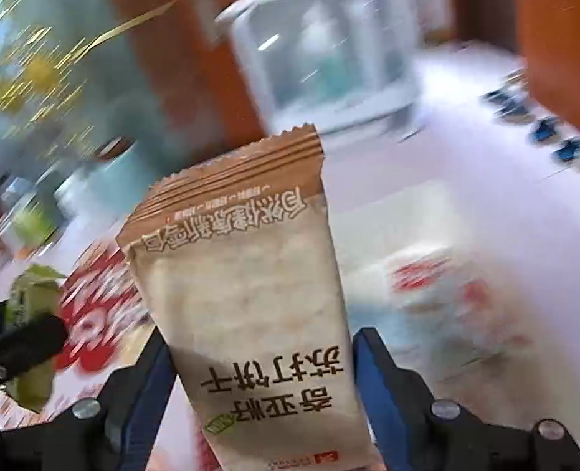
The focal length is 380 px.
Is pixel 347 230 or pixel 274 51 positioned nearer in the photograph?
pixel 347 230

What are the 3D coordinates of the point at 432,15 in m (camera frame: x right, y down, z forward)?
(1.226, -1.835, 2.664)

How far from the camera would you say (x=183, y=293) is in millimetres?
100

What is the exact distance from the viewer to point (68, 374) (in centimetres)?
44.9

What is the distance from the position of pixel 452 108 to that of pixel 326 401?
2.234 meters

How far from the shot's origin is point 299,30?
0.515m

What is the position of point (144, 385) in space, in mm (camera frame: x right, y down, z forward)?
(-36, 38, 84)

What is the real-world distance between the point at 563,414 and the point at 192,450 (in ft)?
1.146

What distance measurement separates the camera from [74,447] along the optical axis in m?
0.059

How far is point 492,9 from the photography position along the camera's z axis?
224.2 cm

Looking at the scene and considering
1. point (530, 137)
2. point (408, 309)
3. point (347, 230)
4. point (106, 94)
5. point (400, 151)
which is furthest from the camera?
point (530, 137)

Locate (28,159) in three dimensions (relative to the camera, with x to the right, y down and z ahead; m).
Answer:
(-0.579, -0.171, 0.690)

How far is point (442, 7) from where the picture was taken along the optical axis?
2589mm

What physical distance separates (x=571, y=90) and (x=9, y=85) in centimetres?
220.4

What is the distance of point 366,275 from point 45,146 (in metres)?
0.703

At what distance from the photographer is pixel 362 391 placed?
103mm

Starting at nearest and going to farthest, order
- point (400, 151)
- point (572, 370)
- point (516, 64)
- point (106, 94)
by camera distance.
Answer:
point (572, 370) < point (400, 151) < point (106, 94) < point (516, 64)

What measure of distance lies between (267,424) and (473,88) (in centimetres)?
251.2

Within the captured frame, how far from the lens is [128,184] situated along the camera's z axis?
0.653 m

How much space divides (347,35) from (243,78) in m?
0.244

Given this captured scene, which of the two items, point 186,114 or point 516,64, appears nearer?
point 186,114

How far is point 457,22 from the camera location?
8.455 feet

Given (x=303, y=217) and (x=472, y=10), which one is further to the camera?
(x=472, y=10)
